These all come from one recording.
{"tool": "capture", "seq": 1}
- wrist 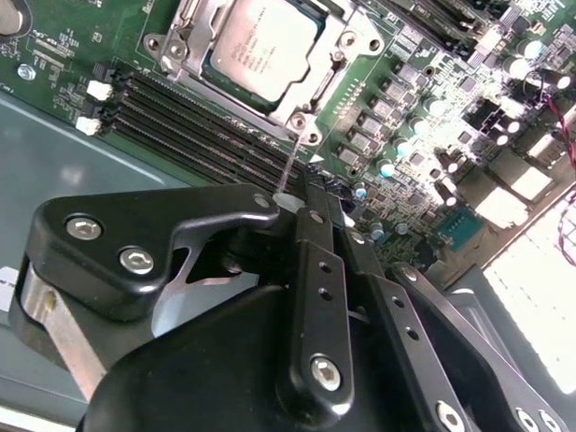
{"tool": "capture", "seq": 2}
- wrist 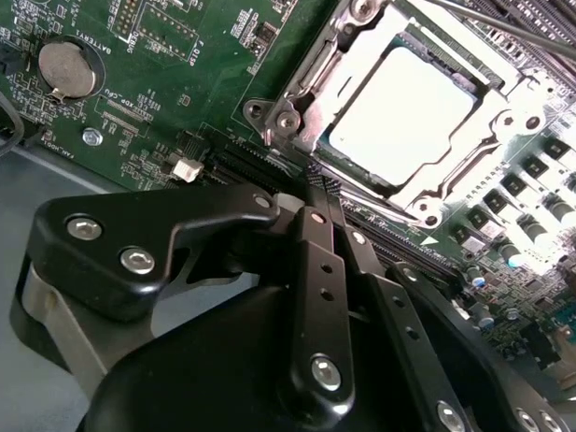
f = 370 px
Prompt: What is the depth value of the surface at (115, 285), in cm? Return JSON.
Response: {"estimate_cm": 6.5}

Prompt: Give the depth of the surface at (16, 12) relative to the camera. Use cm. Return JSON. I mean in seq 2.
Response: {"estimate_cm": 12.9}

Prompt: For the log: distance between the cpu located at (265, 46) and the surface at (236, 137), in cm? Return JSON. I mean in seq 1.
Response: {"estimate_cm": 5.1}

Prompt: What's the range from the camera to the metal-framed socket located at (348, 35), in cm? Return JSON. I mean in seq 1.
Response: {"estimate_cm": 17.5}

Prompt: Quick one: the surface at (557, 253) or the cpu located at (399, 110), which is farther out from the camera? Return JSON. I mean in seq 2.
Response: {"estimate": "surface at (557, 253)"}

